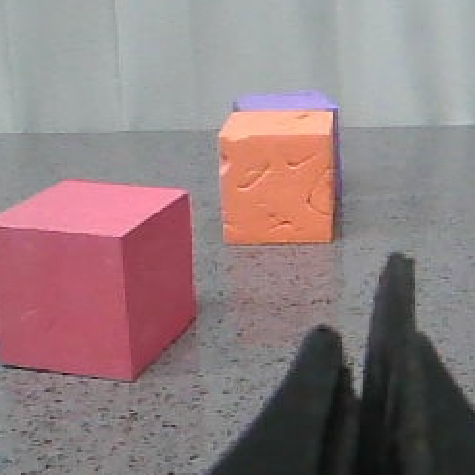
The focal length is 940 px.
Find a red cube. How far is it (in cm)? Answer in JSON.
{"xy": [91, 264], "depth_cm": 35.8}
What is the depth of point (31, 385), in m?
0.369
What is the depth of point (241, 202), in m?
0.509
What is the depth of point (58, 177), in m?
0.657
